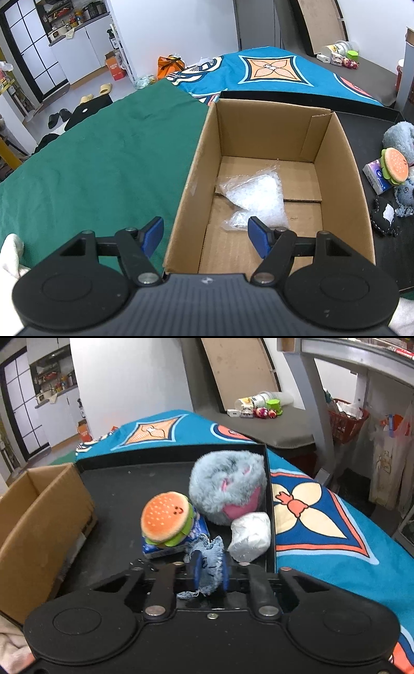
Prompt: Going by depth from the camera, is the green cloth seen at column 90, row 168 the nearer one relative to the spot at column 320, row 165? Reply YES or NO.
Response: NO

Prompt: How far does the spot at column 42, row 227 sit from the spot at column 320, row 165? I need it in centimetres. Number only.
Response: 49.9

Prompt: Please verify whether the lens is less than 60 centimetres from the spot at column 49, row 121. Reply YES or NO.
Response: NO

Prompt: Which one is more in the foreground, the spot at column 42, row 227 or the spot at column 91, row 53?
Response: spot at column 42, row 227

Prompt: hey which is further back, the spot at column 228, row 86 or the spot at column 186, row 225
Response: spot at column 228, row 86

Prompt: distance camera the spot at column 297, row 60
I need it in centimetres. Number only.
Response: 48.1

